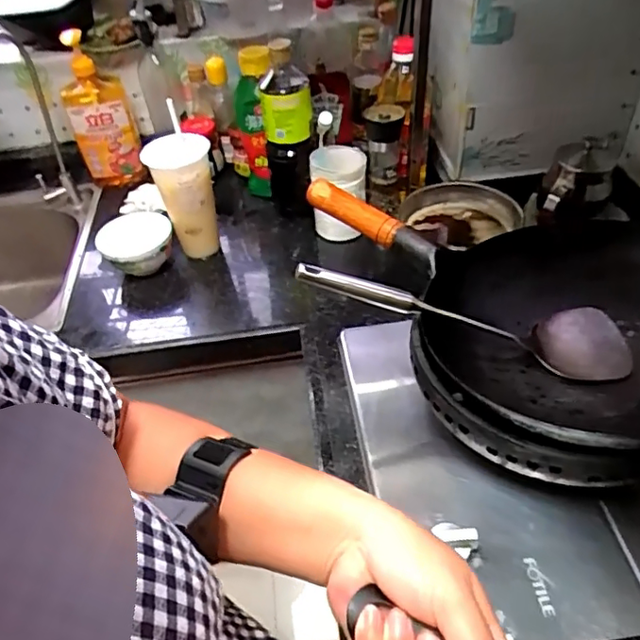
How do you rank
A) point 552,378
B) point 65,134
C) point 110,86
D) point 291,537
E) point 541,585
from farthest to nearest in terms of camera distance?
point 65,134 > point 110,86 > point 552,378 > point 541,585 > point 291,537

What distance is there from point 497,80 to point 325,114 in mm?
325

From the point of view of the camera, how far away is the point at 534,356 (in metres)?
0.62

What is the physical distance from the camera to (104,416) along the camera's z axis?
1.128ft

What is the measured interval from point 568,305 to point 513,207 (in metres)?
0.23

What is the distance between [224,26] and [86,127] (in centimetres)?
30.9

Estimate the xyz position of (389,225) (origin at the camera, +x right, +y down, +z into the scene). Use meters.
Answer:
(0.080, -0.110, 0.660)

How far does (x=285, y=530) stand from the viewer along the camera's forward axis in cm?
33.5

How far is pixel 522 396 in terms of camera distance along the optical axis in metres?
0.58

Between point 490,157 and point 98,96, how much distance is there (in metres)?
0.68

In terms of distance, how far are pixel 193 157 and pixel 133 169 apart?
1.099 ft

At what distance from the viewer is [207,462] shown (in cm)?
36.3

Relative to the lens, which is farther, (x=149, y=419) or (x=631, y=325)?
(x=631, y=325)

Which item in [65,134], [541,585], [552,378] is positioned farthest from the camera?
[65,134]

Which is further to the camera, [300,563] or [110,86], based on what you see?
[110,86]

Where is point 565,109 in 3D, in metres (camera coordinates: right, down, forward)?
(0.391, -0.334, 0.908)

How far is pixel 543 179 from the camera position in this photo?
2.920 feet

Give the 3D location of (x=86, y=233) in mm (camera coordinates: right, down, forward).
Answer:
(-436, -161, 1067)

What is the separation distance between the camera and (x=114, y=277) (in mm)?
1311

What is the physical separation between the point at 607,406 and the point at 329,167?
0.49 meters

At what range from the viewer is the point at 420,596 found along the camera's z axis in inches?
11.45

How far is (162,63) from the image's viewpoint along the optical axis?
3.432ft

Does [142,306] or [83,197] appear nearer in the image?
[142,306]
